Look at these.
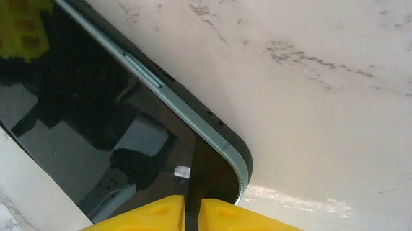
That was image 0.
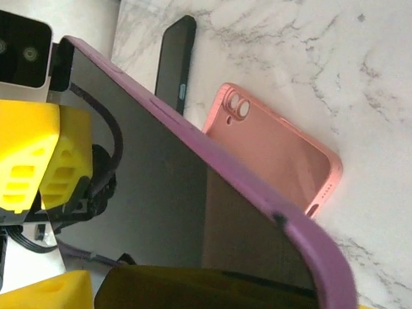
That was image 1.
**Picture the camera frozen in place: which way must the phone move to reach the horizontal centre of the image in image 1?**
left

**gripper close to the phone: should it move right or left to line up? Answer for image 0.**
left

